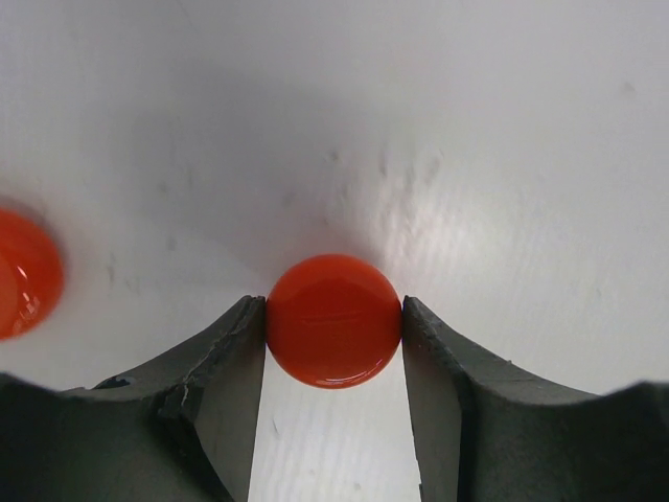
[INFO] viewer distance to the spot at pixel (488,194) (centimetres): 16.4
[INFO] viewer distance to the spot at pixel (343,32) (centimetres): 14.1
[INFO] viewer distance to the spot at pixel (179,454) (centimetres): 6.8
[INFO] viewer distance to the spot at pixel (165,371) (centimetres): 7.9
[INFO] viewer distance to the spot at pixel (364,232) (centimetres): 16.3
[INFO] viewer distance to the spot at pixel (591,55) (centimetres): 15.2
